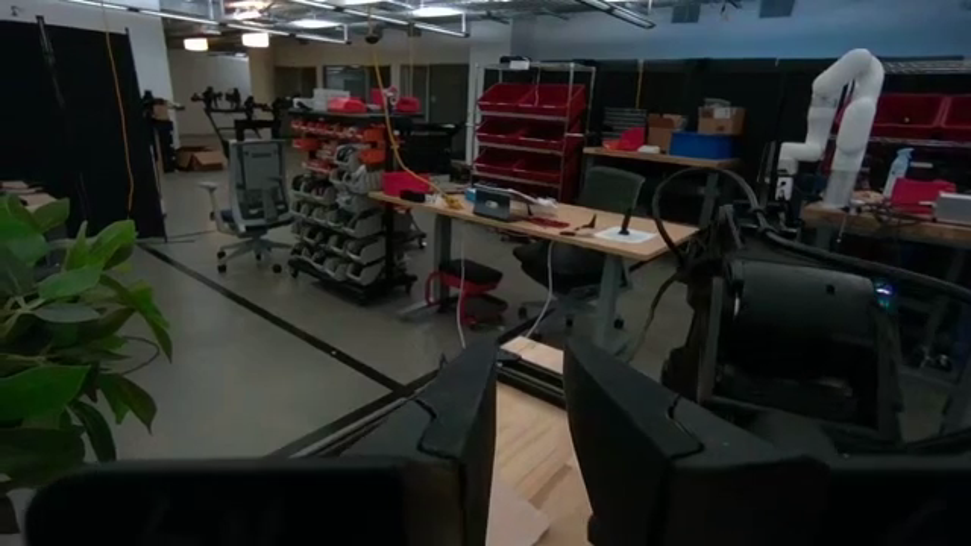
My fingers vs the green leaf at pixel column 38, row 392: how far apart, left to right (meters)? Count right as positive. -0.215
fingertips to the green leaf at pixel column 38, row 392, forward component along the approach axis only (meters)? 0.093
How far above or below the gripper's pointing line does the green leaf at pixel column 38, row 392 sit in the in-hand camera (meters)? Positive means up. -0.070
